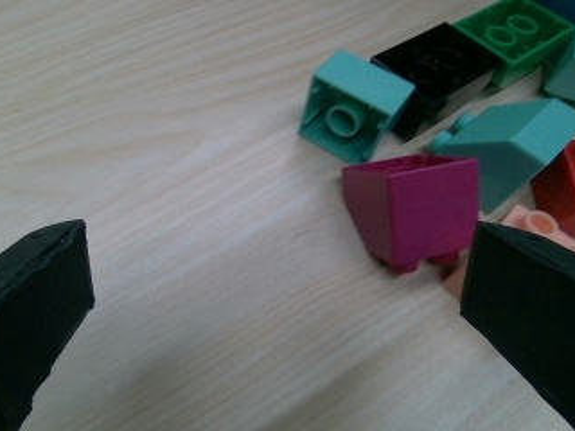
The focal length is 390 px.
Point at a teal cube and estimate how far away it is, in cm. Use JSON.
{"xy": [358, 96], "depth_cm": 13.2}
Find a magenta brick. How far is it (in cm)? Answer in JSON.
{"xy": [410, 193], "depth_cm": 11.7}
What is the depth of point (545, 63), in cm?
19.2
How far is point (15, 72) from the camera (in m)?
0.176
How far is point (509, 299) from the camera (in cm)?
7.4
